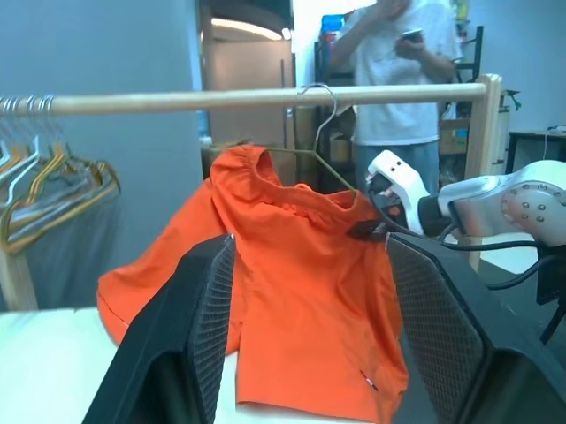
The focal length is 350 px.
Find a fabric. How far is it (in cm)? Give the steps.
Pixel: (315, 315)
Edge pixels: (237, 367), (317, 193)
Apparent size = sqrt((317 - 237)^2 + (367 - 193)^2) = 192 px
Physical size: about 23.8 cm
Depth = focal length * physical size / apparent size = 350 * 23.8 / 192 = 43.4 cm
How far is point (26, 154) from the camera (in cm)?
51.7
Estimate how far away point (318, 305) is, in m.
0.461
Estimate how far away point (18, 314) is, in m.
0.545
